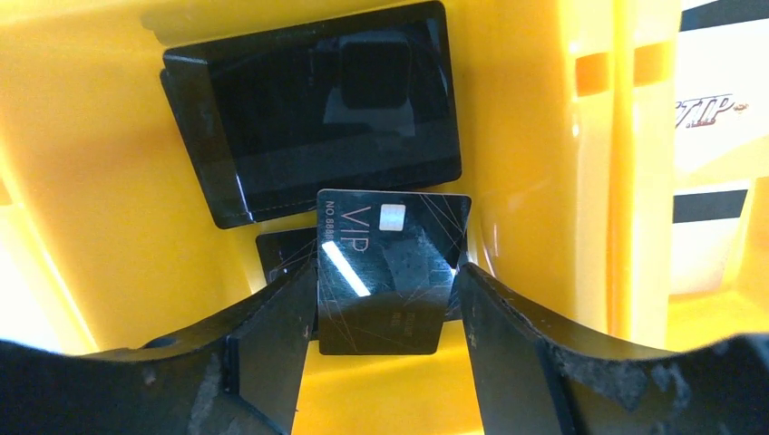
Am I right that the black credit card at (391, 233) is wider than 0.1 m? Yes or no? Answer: no
